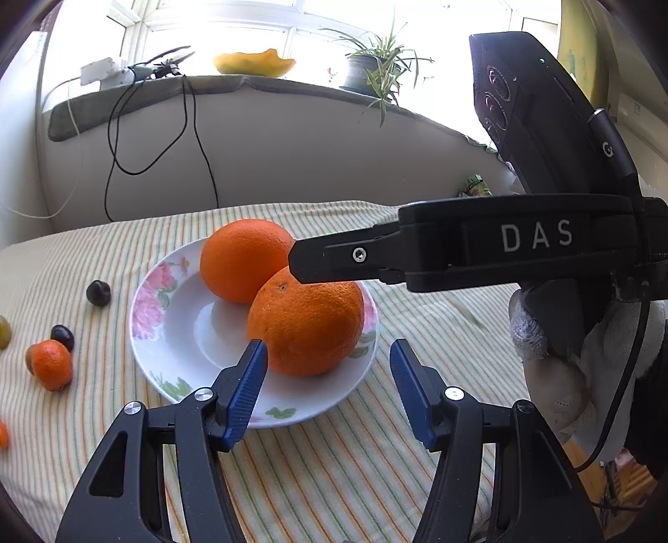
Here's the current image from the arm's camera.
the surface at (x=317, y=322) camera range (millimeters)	132
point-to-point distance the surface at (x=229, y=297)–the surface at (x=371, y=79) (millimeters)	467
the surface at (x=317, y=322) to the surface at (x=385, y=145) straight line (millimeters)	574
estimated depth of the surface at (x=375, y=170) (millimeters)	606
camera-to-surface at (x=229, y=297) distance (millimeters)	179
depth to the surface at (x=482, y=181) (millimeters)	732
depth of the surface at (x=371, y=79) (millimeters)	379
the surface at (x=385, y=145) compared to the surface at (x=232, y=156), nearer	surface at (x=232, y=156)
